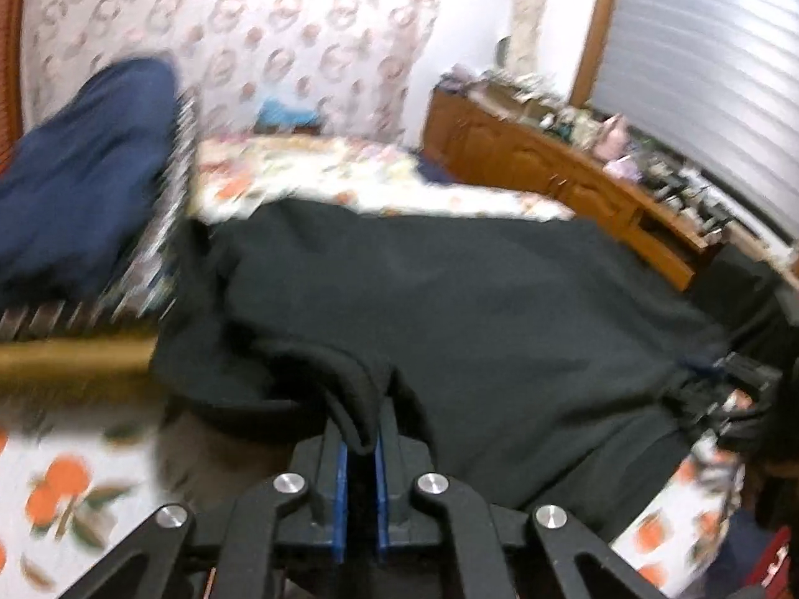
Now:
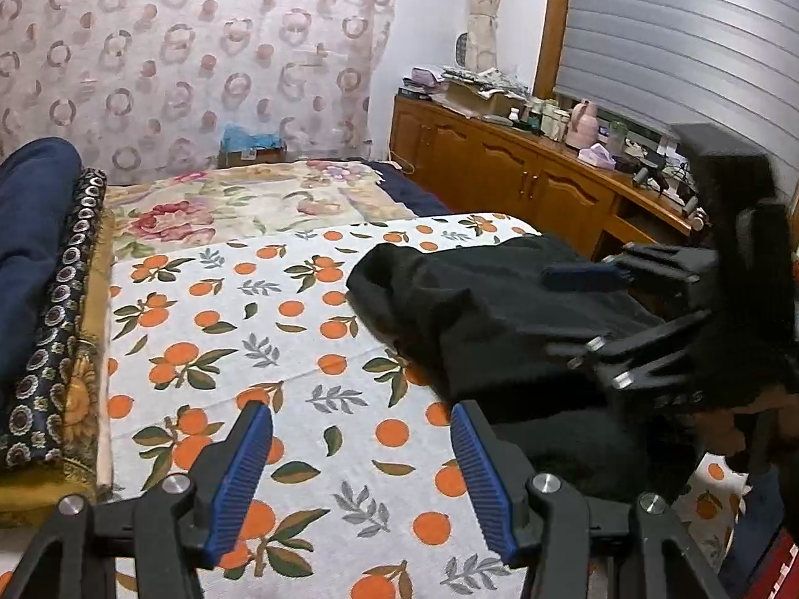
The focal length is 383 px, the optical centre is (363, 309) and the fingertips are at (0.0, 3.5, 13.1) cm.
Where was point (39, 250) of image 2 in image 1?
[153, 139]
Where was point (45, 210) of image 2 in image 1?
[157, 107]
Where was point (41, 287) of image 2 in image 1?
[152, 173]
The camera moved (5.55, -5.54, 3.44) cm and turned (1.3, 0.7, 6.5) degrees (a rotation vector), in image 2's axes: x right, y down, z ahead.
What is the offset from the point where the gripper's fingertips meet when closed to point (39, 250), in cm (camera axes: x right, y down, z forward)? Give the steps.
In image 1: (153, 139)
Lens distortion: too large to triangulate
Depth ~ 18.3 cm
Right of the camera ~ -21.5 cm
Down from the camera ~ -4.0 cm
From the fingertips = (right, down, depth) - fingertips = (-21.5, -4.0, 18.3) - (0.0, 3.5, 13.1) = (-21.5, -7.5, 5.2) cm
Would closing now pinch that exact spot? no
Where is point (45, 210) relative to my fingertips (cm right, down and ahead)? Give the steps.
In image 1: (157, 107)
Lens distortion: too large to triangulate
Depth ~ 20.0 cm
Right of the camera ~ -23.4 cm
Down from the camera ~ -7.3 cm
From the fingertips = (right, down, depth) - fingertips = (-23.4, -7.3, 20.0) - (0.0, 3.5, 13.1) = (-23.4, -10.8, 6.9) cm
Would closing now pinch that exact spot? no
